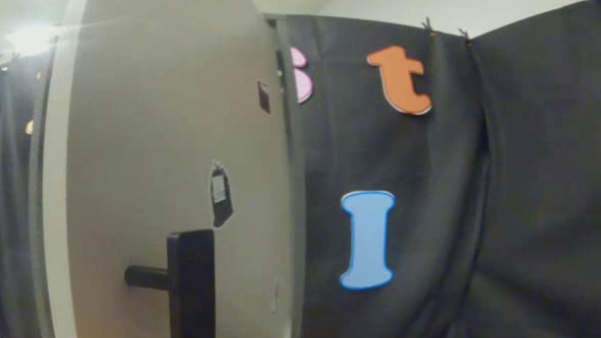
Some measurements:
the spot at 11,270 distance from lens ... 65cm.
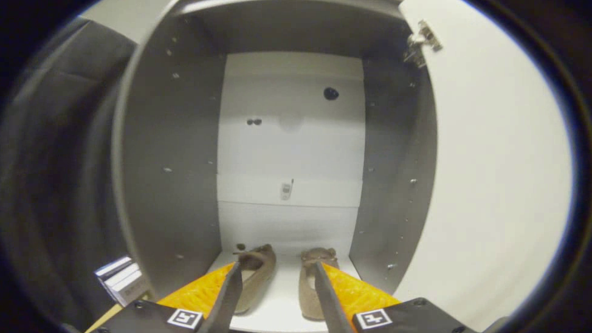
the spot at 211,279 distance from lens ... 10cm.
